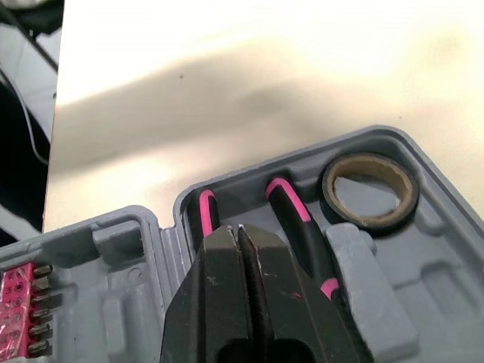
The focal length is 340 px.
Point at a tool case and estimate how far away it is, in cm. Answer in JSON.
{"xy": [121, 265], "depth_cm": 17.2}
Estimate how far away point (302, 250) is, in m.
0.145
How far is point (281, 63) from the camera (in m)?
0.238
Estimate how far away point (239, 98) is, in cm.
22.7
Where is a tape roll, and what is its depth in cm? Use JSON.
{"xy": [374, 165], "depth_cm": 16.5}
